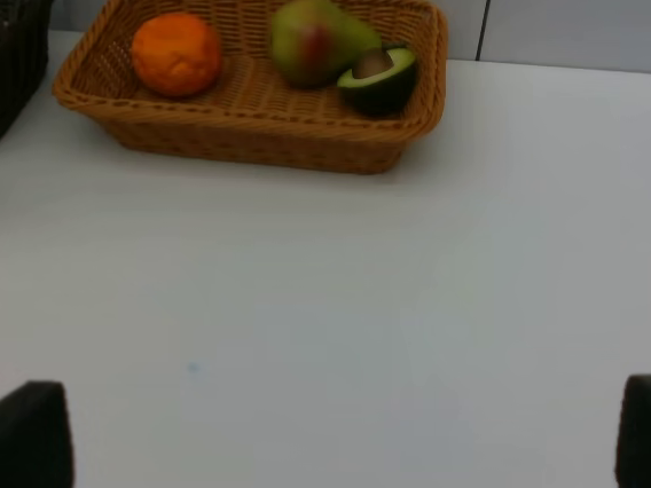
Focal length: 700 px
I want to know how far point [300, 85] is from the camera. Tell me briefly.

It's about 24.2 in away.

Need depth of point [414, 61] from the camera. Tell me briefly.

Depth: 22.6 in.

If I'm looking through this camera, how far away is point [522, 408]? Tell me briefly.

Approximately 16.8 in.

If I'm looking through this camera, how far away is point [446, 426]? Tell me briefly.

About 16.4 in.

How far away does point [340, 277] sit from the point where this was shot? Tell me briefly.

The depth is 19.4 in.

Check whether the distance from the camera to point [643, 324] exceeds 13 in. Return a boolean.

True

